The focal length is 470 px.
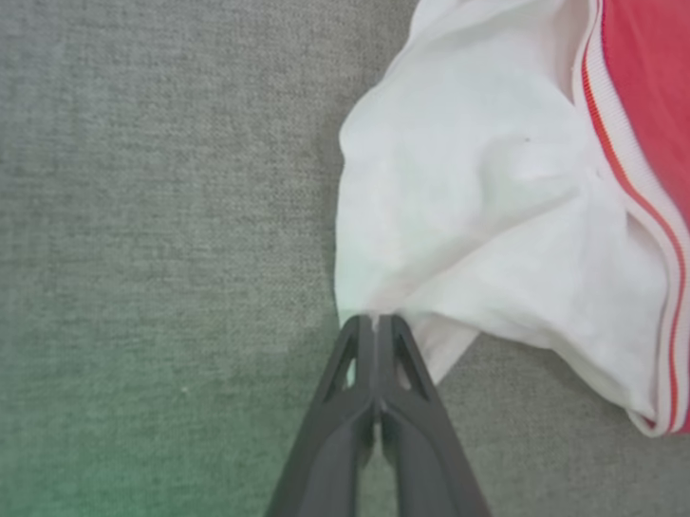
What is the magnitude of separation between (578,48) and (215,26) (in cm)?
10.0

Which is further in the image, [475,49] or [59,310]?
[475,49]

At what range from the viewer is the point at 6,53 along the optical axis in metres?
0.096

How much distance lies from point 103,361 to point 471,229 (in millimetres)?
82

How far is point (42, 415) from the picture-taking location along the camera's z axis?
0.283ft

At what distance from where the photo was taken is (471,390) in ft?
0.378

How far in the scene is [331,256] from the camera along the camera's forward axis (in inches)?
4.14

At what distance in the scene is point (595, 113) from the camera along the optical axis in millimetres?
128

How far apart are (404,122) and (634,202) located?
0.235 ft

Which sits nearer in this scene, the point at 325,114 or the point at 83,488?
the point at 83,488

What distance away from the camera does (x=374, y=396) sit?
74 mm

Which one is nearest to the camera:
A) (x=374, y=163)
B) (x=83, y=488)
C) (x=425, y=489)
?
(x=425, y=489)

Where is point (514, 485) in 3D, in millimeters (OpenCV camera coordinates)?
(43, 58, 115)

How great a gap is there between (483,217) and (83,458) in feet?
0.313

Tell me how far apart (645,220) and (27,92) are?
0.154 meters

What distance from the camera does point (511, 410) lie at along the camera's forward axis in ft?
0.386

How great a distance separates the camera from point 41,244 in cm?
9.1

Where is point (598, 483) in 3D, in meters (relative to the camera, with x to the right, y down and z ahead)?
(0.070, 0.062, 0.123)

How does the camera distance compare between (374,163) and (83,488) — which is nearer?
(83,488)

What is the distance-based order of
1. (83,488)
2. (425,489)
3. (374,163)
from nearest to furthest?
(425,489) → (83,488) → (374,163)

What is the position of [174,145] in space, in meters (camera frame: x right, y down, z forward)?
(-0.036, -0.024, 0.101)

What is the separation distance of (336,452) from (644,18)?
0.560 feet

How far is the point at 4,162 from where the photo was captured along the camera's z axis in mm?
92
